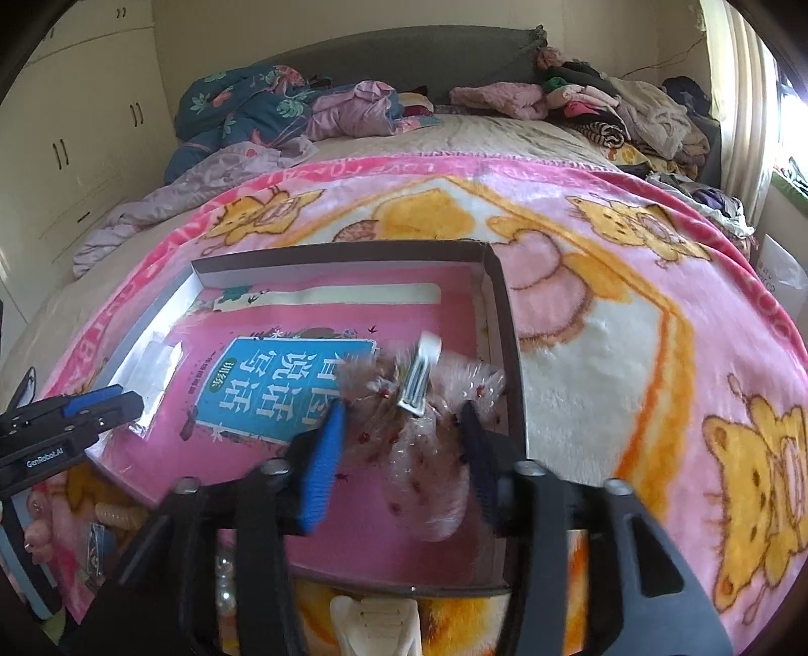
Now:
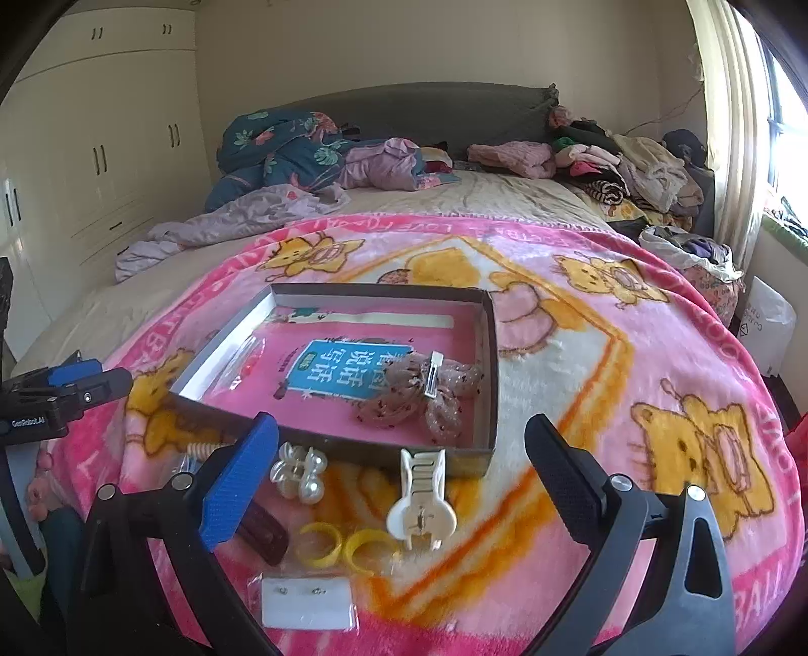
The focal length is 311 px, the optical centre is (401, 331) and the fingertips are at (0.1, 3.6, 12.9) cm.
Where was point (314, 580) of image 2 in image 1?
out of view
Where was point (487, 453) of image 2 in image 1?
[498, 591]
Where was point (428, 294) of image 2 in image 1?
[403, 253]
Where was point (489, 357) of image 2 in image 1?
[500, 353]
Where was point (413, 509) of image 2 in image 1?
out of view
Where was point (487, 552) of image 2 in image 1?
out of view
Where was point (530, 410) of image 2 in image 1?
[571, 451]
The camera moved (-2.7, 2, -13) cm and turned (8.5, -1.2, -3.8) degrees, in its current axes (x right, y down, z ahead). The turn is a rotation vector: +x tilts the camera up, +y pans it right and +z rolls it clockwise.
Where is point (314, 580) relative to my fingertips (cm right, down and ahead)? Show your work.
In image 1: out of view, so can't triangulate
Estimated depth ~ 15.3 cm
Right of the camera ~ -5.9 cm
Down from the camera ~ 16.9 cm
From the fingertips = (right, down, depth) - fingertips = (-5.9, 16.9, 15.3) - (0.1, 3.6, 12.9) = (-6.0, 13.3, 2.4) cm
Would the fingertips close on that exact spot? no
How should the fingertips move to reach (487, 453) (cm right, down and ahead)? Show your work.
In image 1: (498, 591)
Lens distortion: too large to triangulate
Estimated depth ~ 18.7 cm
Right of the camera ~ 5.6 cm
Down from the camera ~ 8.0 cm
From the fingertips = (right, down, depth) - fingertips = (5.6, 8.0, 18.7) - (0.1, 3.6, 12.9) = (5.5, 4.4, 5.8) cm
Would the fingertips close on that exact spot? no
